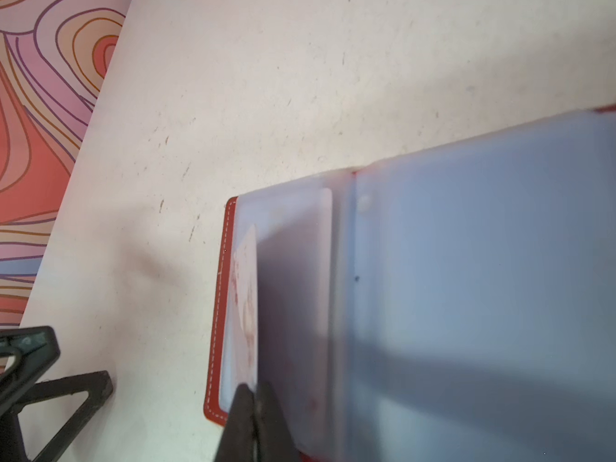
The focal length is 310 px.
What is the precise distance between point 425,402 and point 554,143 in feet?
0.244

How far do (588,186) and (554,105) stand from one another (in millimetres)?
30

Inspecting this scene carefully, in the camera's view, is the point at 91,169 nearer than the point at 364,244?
No

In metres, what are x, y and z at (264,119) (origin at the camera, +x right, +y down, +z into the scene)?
(-0.028, -0.063, 0.185)

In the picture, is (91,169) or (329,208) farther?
(91,169)

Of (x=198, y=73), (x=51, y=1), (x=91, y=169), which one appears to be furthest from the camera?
(x=51, y=1)

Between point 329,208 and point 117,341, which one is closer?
point 329,208

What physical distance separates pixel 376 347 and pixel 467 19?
12.0cm

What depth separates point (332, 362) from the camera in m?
0.111

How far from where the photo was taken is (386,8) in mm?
155

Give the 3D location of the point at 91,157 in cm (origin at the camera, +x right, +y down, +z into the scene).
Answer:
(-30.5, -9.7, 38.6)

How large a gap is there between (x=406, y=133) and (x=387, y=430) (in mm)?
97

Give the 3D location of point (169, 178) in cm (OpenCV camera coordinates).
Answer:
(-11.3, -4.0, 23.4)

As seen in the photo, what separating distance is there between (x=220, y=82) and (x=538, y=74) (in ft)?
0.632

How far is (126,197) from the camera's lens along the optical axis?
0.276m

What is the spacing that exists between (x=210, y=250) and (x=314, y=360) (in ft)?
0.310

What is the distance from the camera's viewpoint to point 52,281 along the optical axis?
0.342m

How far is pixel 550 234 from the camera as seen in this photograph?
9.1 cm

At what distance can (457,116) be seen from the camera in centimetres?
12.2

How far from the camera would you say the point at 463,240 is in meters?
0.101

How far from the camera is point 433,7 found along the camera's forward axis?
0.140 m

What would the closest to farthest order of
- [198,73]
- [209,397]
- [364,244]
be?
1. [364,244]
2. [209,397]
3. [198,73]

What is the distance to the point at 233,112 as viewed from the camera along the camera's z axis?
0.207m
